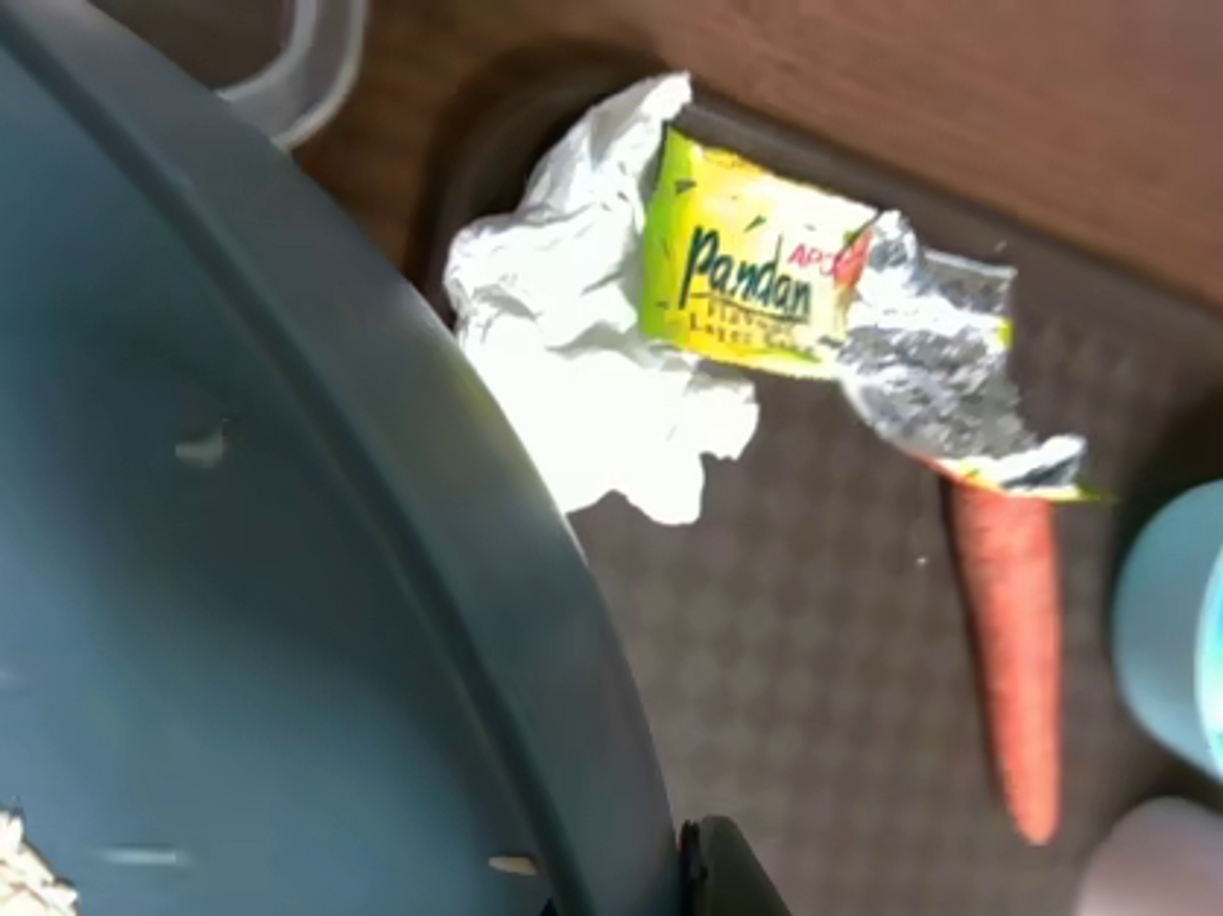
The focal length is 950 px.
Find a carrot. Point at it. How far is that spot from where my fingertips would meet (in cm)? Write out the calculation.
Where the fingertips would meet: at (642, 865), depth ≈ 9.5 cm
Carrot: at (1005, 525), depth ≈ 28.4 cm
Forward = object depth - fingertip depth = 28.4 - 9.5 = 18.9 cm
Right of the fingertips ≈ 10.6 cm
Down from the fingertips ≈ -3.5 cm
Distance = √(forward² + right² + down²) = √(18.9² + 10.6² + (-3.5)²) = 22.0 cm
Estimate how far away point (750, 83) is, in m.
0.274
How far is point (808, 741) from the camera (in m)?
0.293
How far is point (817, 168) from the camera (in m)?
0.277
